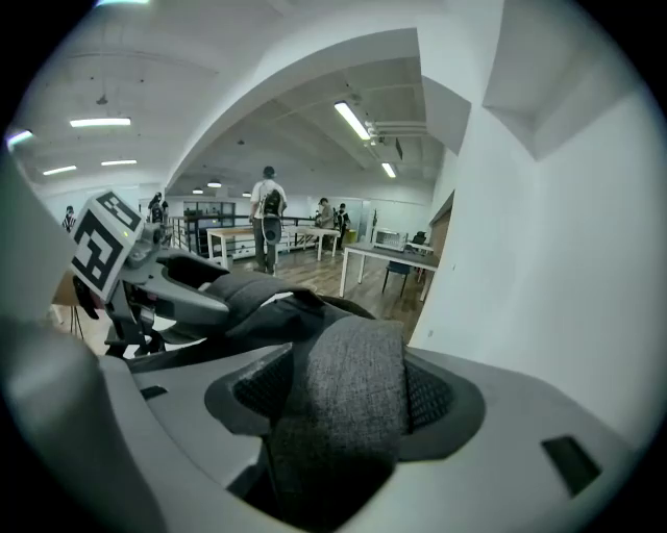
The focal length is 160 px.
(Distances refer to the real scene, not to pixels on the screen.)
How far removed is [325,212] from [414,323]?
159.52 inches

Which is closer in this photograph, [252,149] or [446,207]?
[446,207]

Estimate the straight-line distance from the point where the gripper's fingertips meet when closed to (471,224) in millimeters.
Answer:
476

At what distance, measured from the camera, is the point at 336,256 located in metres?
4.998

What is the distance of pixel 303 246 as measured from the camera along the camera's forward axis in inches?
213.74

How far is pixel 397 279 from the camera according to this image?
3419mm

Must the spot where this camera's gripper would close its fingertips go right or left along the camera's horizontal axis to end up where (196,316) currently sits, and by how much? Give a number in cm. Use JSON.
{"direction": "left", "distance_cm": 13.1}

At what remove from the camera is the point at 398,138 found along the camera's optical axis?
2929 millimetres

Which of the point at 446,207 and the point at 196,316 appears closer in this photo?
the point at 196,316

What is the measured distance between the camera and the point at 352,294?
259.3 centimetres

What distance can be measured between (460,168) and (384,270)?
356.4cm

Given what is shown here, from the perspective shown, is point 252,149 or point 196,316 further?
point 252,149

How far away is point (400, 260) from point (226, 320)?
185.0 centimetres

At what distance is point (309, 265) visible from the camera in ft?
12.879

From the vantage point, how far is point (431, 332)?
1.552ft

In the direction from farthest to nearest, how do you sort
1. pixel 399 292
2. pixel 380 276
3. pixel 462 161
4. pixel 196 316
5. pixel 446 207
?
pixel 380 276 > pixel 399 292 > pixel 446 207 > pixel 462 161 > pixel 196 316

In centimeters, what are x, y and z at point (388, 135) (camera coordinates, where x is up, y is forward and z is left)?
(250.3, 235.9, -103.1)

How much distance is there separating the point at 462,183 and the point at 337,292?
235.6 cm

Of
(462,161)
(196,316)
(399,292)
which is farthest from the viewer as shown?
(399,292)

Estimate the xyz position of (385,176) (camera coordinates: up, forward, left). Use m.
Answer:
(3.448, 5.237, -1.929)

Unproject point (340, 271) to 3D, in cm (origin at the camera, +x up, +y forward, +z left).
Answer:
(-5.6, 368.7, -16.5)

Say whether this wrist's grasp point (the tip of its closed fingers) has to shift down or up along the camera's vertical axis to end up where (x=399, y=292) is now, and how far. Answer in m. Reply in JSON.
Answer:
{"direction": "down", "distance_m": 0.377}

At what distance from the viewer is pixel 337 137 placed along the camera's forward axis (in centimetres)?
362.1

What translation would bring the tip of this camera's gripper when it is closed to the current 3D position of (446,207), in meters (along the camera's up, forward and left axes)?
(0.830, 1.570, -1.441)

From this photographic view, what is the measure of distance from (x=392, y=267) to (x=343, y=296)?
1.014 meters

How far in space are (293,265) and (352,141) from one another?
12.677ft

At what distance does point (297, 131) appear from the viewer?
3.166m
